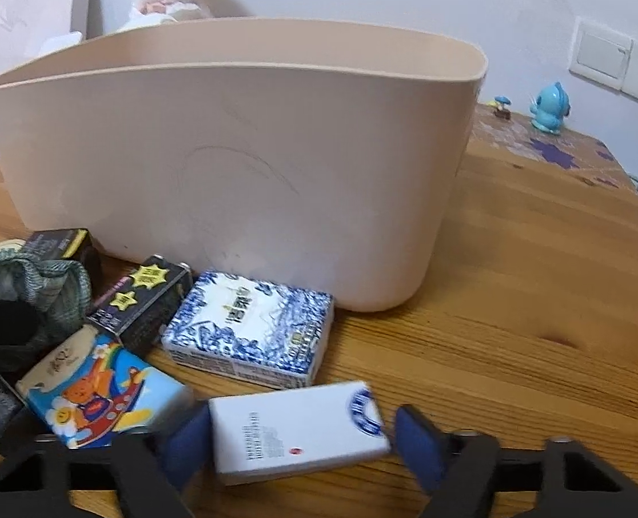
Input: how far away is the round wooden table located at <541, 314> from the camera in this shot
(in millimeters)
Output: 217 millimeters
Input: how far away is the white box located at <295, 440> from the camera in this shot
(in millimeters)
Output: 130 millimeters
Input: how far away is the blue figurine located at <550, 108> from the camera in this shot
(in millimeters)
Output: 480 millimeters
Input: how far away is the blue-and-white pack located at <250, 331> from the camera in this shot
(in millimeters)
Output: 169 millimeters
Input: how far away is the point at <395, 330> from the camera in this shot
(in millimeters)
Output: 202 millimeters
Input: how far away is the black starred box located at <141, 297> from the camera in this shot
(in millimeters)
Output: 182 millimeters
